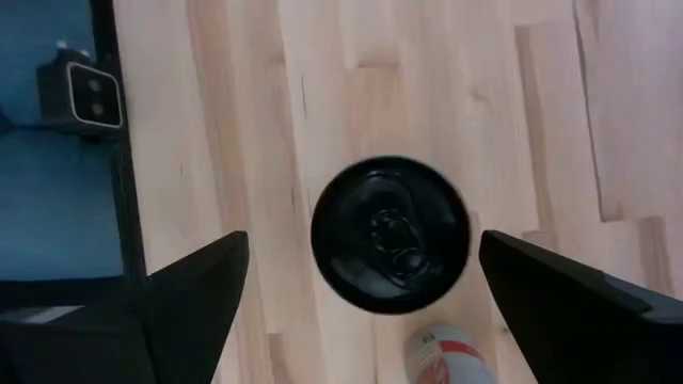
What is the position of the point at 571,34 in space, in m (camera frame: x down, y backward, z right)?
(-0.115, -0.255, 0.172)

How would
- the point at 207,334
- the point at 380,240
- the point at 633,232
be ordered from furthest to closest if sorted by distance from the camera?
the point at 633,232 → the point at 380,240 → the point at 207,334

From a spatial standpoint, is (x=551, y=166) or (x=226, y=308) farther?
(x=551, y=166)

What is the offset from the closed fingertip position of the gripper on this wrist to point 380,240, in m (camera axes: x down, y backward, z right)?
(-0.001, -0.008, 0.003)

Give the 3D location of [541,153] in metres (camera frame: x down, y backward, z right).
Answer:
(-0.027, -0.259, 0.152)

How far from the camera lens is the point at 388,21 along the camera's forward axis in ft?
0.879

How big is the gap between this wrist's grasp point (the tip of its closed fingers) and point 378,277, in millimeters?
14

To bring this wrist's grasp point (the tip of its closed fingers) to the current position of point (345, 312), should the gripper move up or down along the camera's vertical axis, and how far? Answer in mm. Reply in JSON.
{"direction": "down", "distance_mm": 80}

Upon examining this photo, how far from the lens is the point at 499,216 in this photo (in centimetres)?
26.3

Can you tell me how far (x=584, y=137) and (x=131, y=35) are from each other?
37.0 cm

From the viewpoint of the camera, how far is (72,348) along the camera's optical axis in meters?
0.044

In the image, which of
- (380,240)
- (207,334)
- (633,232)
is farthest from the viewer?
(633,232)

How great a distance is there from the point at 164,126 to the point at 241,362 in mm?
206

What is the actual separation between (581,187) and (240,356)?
0.981 feet

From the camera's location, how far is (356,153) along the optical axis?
273mm

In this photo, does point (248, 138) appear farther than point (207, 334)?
Yes

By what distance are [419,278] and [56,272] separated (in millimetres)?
340

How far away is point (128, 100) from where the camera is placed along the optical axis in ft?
0.952

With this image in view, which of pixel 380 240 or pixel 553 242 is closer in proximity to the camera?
pixel 380 240

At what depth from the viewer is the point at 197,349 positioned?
7.6cm

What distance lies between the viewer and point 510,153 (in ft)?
0.857

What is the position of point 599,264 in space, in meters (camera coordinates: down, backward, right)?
(0.056, -0.256, 0.194)

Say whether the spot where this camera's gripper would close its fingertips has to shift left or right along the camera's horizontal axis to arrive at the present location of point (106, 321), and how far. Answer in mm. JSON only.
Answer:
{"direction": "left", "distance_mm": 49}

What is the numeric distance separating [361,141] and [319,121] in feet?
0.121

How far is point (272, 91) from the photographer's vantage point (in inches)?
10.96

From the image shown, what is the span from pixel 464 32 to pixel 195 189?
0.247 metres

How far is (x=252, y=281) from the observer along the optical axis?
0.930 feet
